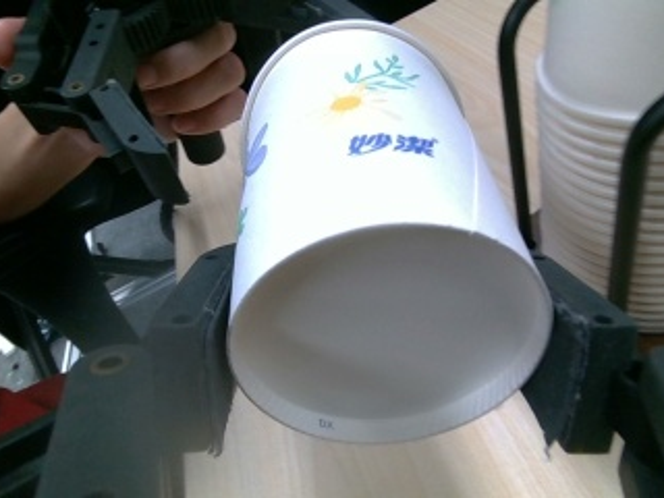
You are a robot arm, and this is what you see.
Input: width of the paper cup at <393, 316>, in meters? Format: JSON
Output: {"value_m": 0.04}
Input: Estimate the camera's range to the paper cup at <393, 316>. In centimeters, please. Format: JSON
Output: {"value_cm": 6}
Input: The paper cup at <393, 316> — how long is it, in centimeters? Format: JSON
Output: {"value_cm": 8}
